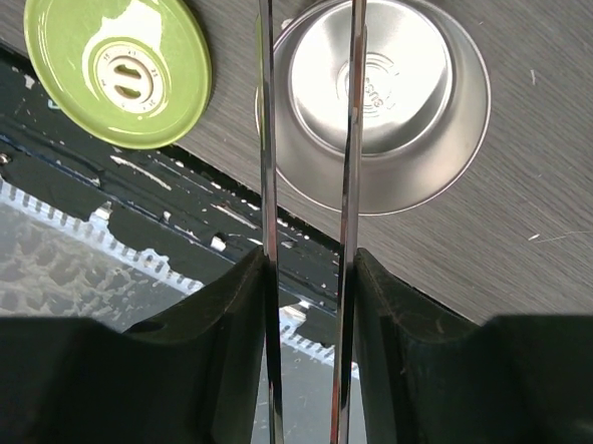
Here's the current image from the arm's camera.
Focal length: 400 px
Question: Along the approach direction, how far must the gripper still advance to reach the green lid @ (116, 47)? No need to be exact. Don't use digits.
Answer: Six inches

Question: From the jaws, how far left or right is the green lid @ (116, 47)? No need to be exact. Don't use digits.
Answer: Five inches left

